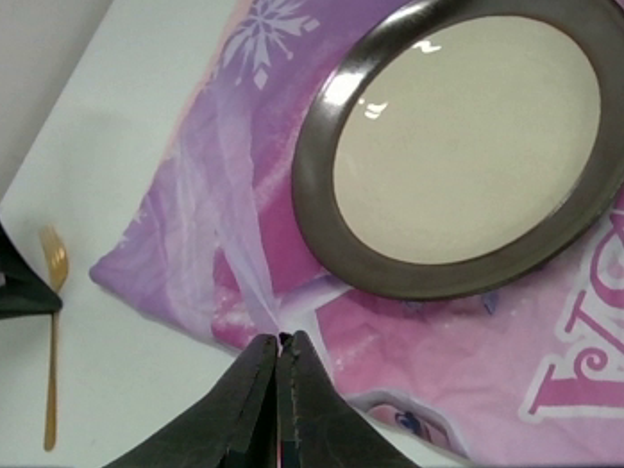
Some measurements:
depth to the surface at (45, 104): 804 mm.
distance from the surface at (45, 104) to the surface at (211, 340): 454 mm.
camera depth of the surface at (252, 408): 99 mm.
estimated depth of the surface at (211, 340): 484 mm.
